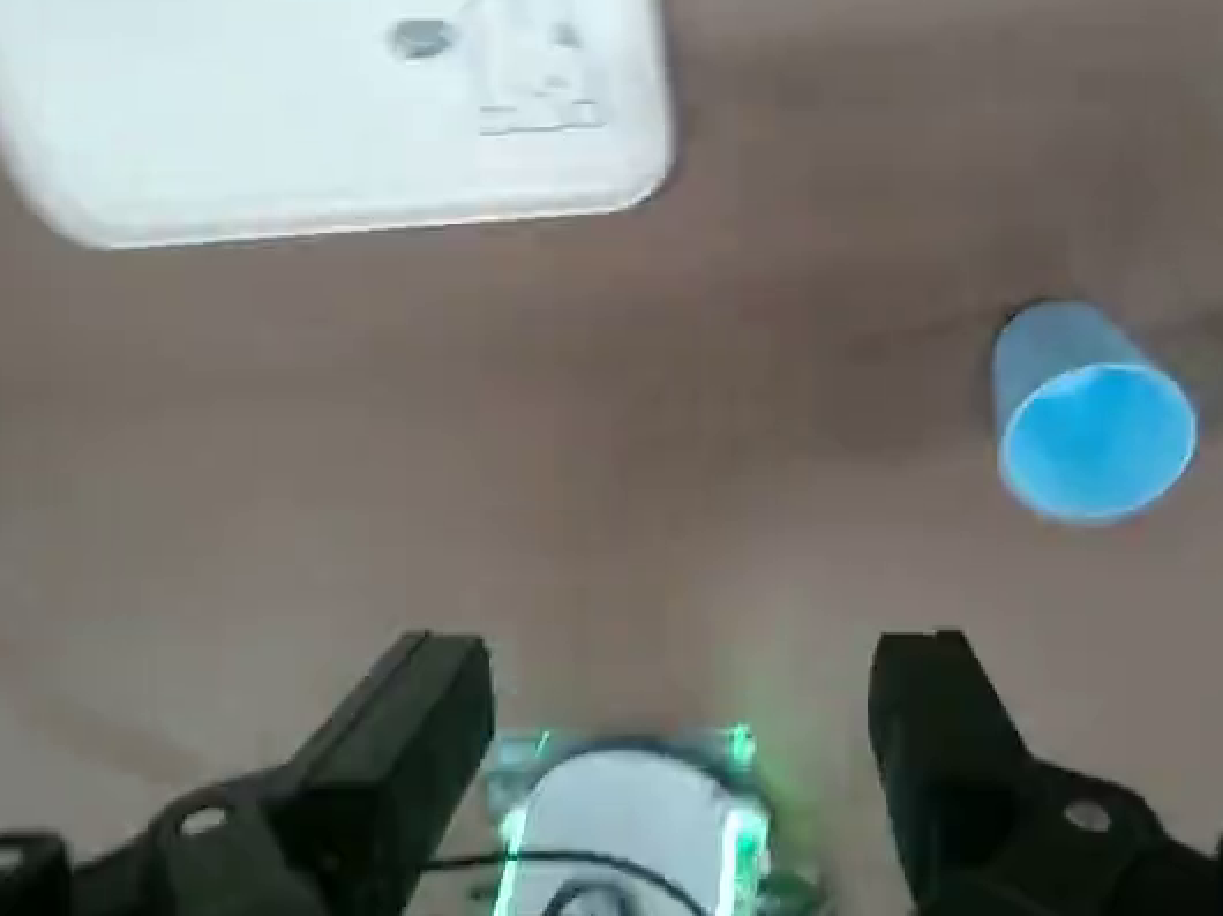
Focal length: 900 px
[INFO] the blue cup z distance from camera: 0.406 metres
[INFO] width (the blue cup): 0.094 metres
